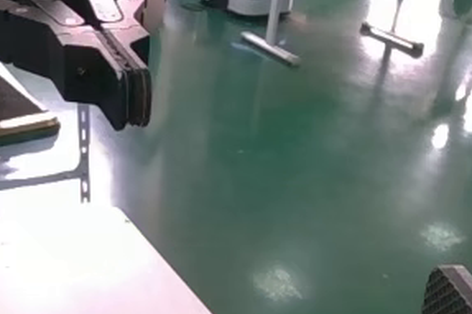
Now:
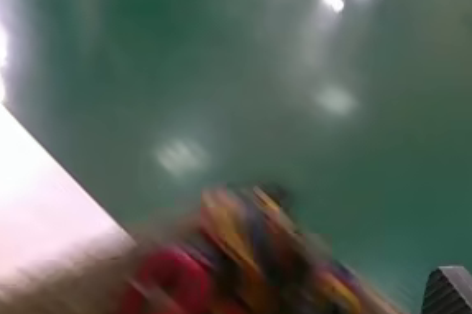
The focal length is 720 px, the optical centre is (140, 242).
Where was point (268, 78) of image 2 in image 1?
[380, 215]
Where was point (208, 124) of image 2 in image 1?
[311, 252]
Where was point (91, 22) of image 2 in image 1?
[207, 152]
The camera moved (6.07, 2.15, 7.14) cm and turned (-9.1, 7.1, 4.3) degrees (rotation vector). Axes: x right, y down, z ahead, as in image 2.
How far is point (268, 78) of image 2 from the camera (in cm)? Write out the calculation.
In image 1: (380, 215)
Lens distortion: small
Corrected for the turn = (380, 215) rotated by (9.1, -7.1, -4.3) degrees = (281, 87)
Shift in x = 281 - 268 = 13 px
Pixels from centre = 281 - 140 = 141 px
Depth = (focal length * move right - pixels from centre * move ahead) / shift = (720 * 6.07 - 141 * 7.14) / 13 = (4370.4 - 1006.74) / 13 = 3363.66 / 13 = 258.7 cm
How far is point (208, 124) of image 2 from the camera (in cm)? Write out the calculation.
In image 1: (311, 252)
Lens distortion: small
Corrected for the turn = (311, 252) rotated by (9.1, -7.1, -4.3) degrees = (216, 128)
Shift in x = 216 - 208 = 8 px, too small to triangulate
Depth ~ 233.8 cm
